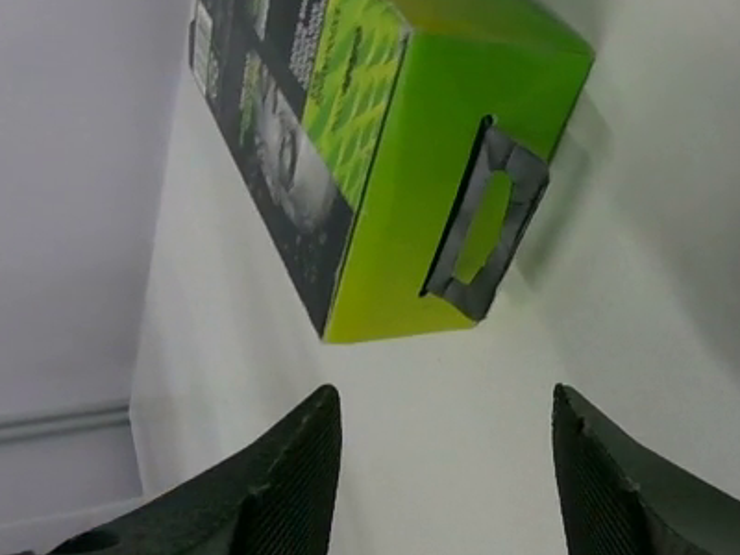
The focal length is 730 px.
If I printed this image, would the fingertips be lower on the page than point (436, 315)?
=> Yes.
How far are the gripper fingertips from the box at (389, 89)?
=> Measured from the fingertips, the box at (389, 89) is 7.1 centimeters away.
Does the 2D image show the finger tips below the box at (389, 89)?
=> Yes.
